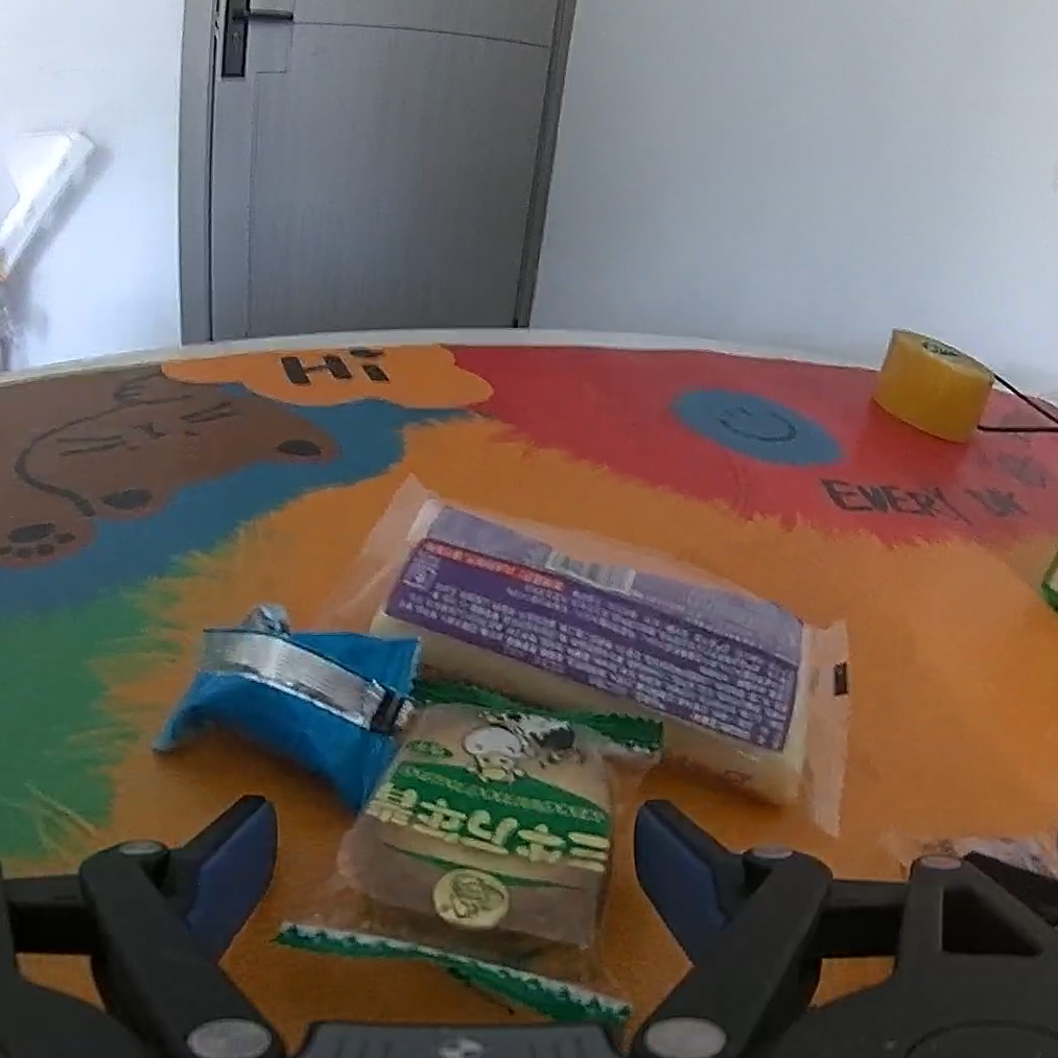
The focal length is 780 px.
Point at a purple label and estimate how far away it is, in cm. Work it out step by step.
Pixel: (619, 644)
Edge pixels: (393, 592), (795, 692)
Apparent size = sqrt((795 - 393)**2 + (692 - 592)**2) = 414 px
True size ~ 10.2 cm
Distance = focal length * true size / apparent size = 780 * 10.2 / 414 = 19.2 cm
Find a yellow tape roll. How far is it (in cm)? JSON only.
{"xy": [933, 385], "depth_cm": 40.7}
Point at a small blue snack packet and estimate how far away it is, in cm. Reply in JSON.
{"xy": [323, 702], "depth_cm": 15.9}
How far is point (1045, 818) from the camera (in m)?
0.181
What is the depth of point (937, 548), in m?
0.300
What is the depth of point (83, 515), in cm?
25.1
